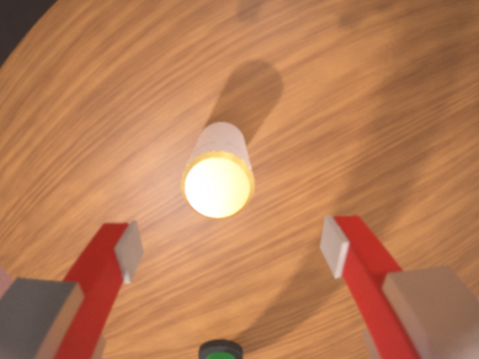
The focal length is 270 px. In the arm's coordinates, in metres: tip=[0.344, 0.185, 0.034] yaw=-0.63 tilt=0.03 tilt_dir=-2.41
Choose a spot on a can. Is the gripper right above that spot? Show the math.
Can: at (218, 173)
Spot straight below the gripper: (230, 165)
Offset right in the image ≈ -0.008 m
Offset up in the image ≈ -0.006 m
Image right, in the arm's axes = (cos(yaw), sin(yaw)) = (cos(-0.63), sin(-0.63)) = (0.808, -0.589)
Image up, in the arm's axes = (-sin(yaw), cos(yaw)) = (0.589, 0.808)
Move = offset right * image right + offset up * image up = -0.008 * (0.808, -0.589) + (-0.006) * (0.589, 0.808) = (-0.010, 0.000) m
Target = tip + move = (0.344, 0.185) + (-0.010, 0.000) = (0.334, 0.185) m
Length of the move = sqrt((-0.010)^2 + 0.000^2) = 0.010 m
Lined up (within 0.02 m)? 0.010 < 0.02, so yes
